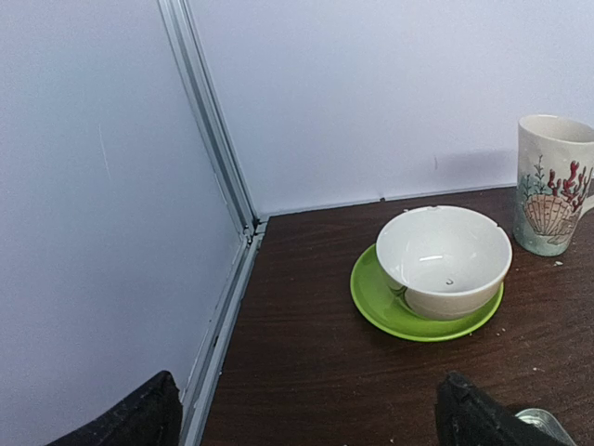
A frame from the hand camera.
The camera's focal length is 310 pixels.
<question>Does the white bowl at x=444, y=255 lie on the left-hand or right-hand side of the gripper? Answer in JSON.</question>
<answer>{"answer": "right"}</answer>
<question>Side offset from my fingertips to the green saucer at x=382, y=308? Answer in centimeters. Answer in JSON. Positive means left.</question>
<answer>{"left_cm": -6.9}</answer>
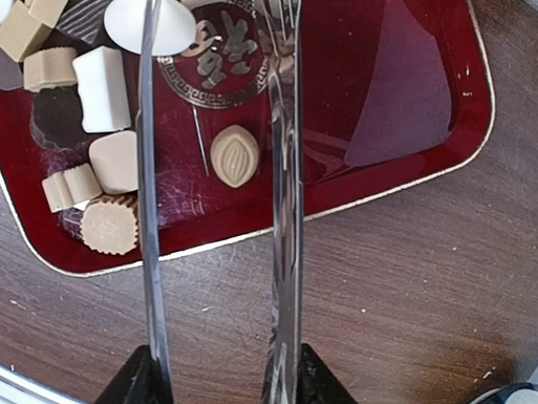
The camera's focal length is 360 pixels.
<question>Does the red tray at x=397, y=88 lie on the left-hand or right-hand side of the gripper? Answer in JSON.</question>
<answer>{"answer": "right"}</answer>
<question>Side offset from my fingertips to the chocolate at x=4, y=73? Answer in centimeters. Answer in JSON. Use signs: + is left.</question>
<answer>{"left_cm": 10.6}</answer>
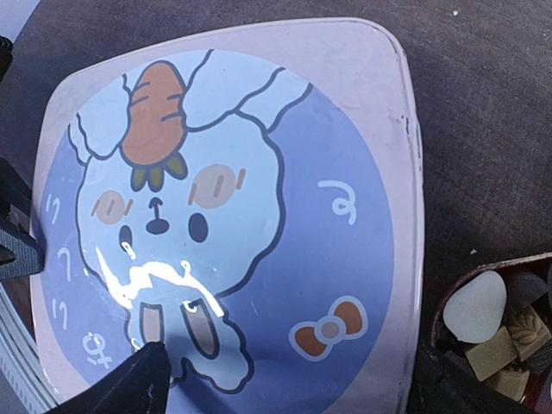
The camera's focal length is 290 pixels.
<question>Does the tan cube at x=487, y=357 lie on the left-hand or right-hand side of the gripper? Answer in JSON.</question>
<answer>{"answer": "right"}</answer>
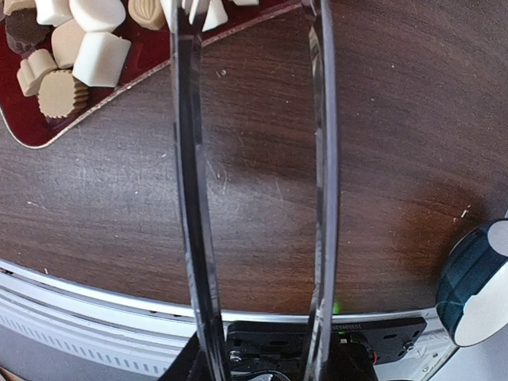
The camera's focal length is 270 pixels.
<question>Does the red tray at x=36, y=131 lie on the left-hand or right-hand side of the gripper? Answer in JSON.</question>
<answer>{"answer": "left"}</answer>
